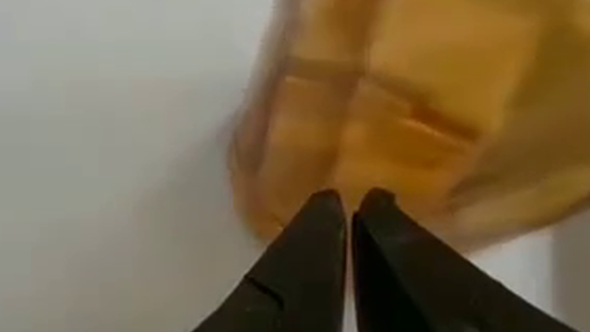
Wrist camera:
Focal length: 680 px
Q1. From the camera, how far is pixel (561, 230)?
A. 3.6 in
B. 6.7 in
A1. B

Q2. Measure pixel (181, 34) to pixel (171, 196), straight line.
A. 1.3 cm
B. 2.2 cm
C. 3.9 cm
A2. C

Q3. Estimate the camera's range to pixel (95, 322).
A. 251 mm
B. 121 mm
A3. B

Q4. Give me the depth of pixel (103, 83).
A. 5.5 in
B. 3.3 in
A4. A

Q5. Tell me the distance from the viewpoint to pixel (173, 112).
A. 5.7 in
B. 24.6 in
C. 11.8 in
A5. A

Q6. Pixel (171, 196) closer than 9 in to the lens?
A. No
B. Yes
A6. B

